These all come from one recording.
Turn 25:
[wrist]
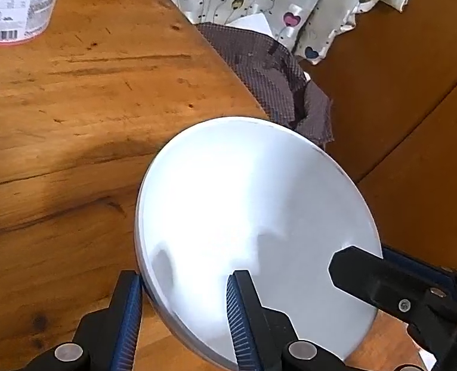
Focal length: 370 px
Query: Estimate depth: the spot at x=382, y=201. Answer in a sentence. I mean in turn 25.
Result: The range from the camera to the spot at x=382, y=201 is 94.9cm.
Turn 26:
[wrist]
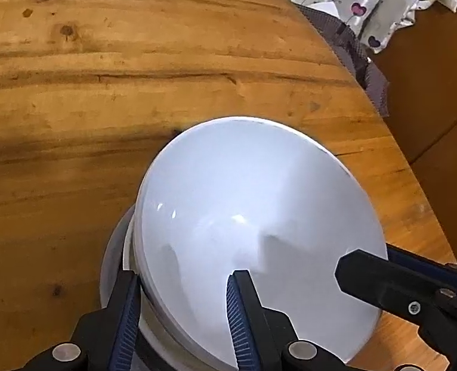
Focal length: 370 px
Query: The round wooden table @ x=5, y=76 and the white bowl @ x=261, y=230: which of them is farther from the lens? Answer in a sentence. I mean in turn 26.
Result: For the round wooden table @ x=5, y=76 versus the white bowl @ x=261, y=230, the deeper object is the round wooden table.
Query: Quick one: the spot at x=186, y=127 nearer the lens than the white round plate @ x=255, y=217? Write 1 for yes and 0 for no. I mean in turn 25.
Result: 0
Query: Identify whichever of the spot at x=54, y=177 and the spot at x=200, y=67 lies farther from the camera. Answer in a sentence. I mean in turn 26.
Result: Between the spot at x=54, y=177 and the spot at x=200, y=67, the one lying at greater depth is the spot at x=200, y=67.
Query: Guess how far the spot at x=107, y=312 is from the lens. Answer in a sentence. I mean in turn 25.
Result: The camera sees the spot at x=107, y=312 at a depth of 9.2cm.
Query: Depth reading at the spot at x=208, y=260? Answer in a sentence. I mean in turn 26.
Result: In camera coordinates, the spot at x=208, y=260 has a depth of 15.9cm.
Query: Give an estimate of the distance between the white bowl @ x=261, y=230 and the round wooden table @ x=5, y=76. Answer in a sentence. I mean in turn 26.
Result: The real-world distance between the white bowl @ x=261, y=230 and the round wooden table @ x=5, y=76 is approximately 21.4cm.
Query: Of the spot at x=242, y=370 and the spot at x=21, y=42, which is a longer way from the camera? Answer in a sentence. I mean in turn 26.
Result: Of the spot at x=242, y=370 and the spot at x=21, y=42, the one sitting further away is the spot at x=21, y=42.
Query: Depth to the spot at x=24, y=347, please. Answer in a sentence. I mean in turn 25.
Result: The distance between the lens and the spot at x=24, y=347 is 15.5cm.
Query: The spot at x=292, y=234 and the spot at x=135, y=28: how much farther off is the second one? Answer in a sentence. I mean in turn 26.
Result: How much farther the spot at x=135, y=28 is than the spot at x=292, y=234 from the camera: 13.1cm.
